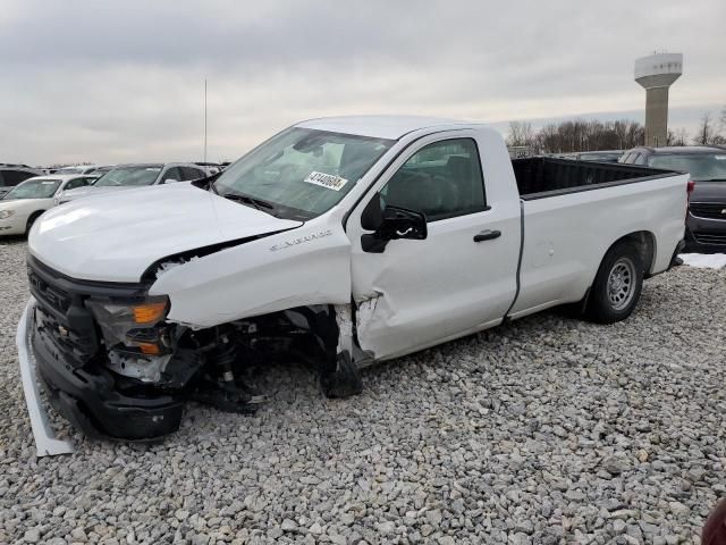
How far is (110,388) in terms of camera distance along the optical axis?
3.17 meters

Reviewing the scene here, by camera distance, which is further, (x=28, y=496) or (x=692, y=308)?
(x=692, y=308)

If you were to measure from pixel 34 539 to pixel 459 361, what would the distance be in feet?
9.92

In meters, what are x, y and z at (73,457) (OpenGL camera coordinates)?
(-1.62, -1.03, -3.29)

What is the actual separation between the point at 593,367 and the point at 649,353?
2.13 ft

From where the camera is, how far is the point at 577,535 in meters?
2.79

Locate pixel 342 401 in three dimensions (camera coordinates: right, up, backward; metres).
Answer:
(-0.14, -0.87, -3.97)

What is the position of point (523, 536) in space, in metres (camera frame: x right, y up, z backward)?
(0.76, -1.25, -2.79)

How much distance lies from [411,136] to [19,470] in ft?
10.2

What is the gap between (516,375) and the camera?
443 cm

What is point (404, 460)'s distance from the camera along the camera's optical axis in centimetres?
335

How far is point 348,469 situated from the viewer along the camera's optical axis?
10.7 ft

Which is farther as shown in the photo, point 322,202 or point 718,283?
point 718,283

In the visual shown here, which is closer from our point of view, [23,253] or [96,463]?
[96,463]

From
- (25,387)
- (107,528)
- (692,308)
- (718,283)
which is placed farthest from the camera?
(718,283)

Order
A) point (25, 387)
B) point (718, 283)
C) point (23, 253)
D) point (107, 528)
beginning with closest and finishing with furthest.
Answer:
point (107, 528) < point (25, 387) < point (718, 283) < point (23, 253)

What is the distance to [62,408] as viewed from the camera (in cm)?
324

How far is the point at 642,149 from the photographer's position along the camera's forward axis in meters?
10.9

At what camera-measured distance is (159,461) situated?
3.28 m

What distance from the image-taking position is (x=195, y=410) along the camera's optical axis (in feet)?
12.4

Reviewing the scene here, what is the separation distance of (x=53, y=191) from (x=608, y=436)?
14428mm

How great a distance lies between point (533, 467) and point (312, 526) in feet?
4.27

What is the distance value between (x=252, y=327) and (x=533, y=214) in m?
2.33
